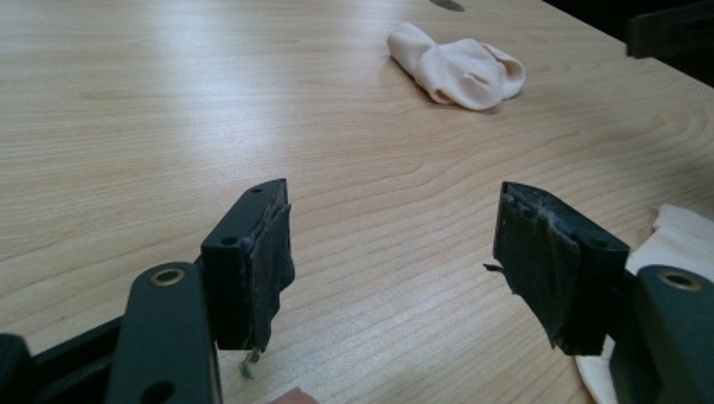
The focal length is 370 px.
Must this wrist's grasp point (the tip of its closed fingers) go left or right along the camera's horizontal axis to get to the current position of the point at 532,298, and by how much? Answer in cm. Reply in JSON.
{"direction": "right", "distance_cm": 3.1}

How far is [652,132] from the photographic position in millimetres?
313

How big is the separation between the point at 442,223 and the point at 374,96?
0.112 metres

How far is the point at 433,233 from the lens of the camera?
6.56 inches

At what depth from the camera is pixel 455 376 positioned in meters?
0.122

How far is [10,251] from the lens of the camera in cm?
11.8

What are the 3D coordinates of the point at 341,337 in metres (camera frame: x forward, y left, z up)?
(0.123, 0.005, -0.045)

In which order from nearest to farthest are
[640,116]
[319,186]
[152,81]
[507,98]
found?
[319,186] < [152,81] < [507,98] < [640,116]

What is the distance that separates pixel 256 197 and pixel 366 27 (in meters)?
0.294

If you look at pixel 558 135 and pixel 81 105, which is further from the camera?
pixel 558 135

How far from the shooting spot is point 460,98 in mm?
255

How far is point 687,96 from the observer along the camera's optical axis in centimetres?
41.1

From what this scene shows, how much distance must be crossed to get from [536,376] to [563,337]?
6.9cm

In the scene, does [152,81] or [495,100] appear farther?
[495,100]

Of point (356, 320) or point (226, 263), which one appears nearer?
point (226, 263)

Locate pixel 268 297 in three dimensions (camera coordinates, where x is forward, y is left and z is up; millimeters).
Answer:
(79, 19, -21)

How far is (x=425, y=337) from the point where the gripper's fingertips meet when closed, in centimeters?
4.6

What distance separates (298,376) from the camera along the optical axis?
0.111m

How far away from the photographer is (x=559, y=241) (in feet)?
0.240

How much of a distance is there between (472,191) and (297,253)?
103 millimetres

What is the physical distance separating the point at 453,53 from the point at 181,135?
0.669 ft

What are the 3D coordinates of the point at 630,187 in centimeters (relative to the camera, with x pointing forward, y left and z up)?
(23.7, -17.9, 1.0)

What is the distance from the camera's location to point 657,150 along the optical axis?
0.943 feet

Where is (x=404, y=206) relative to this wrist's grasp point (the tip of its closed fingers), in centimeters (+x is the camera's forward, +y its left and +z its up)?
(6.2, -1.3, 0.6)

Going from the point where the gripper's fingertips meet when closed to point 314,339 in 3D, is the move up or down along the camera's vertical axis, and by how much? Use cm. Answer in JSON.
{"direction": "down", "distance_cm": 3.8}

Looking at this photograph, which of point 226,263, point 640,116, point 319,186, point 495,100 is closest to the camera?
point 226,263
